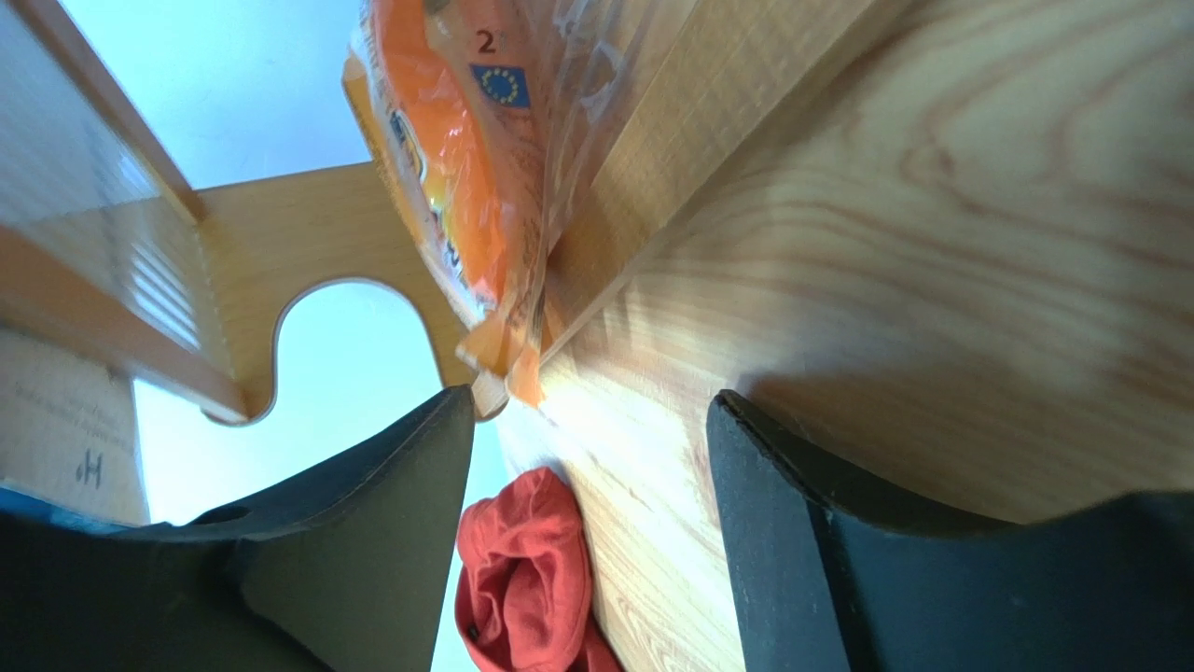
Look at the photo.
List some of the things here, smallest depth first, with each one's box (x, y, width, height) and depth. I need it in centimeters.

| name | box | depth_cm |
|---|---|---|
| orange plastic bag | [343, 0, 314, 405] | 13.9 |
| white box | [0, 328, 149, 197] | 16.9 |
| red cloth | [455, 468, 166, 204] | 36.9 |

